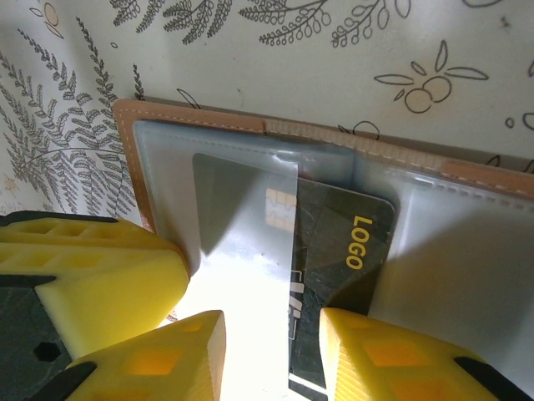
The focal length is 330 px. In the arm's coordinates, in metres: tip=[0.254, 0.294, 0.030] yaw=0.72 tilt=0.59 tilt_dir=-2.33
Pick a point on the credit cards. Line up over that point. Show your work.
Credit cards: pixel (342, 243)
Spot straight below the gripper: (292, 300)
Error right in the picture ≈ 0.013 m
Error up in the picture ≈ 0.026 m
Picture right, in the arm's axes = (cos(yaw), sin(yaw)) = (cos(0.72), sin(0.72)) = (0.752, 0.659)
Picture up, in the arm's axes = (-sin(yaw), cos(yaw)) = (-0.659, 0.752)
Move = error right × picture right + error up × picture up = 0.013 × (0.752, 0.659) + 0.026 × (-0.659, 0.752) = (-0.007, 0.028) m
New position = tip + move = (0.254, 0.294) + (-0.007, 0.028) = (0.247, 0.322) m
Length of the move = √((-0.007)² + 0.028²) = 0.029 m
Already lined up (within 0.02 m)? 0.029 ≥ 0.02, so no
